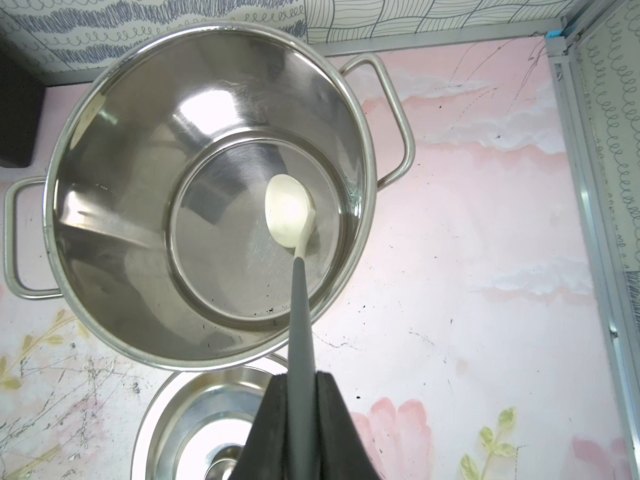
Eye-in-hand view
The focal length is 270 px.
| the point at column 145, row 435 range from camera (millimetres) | 325 |
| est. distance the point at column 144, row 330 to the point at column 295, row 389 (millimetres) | 193 |
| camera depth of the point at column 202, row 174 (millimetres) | 372 |
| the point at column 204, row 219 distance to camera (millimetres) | 365 |
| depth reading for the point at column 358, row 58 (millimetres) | 211 |
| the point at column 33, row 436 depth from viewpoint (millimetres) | 329 |
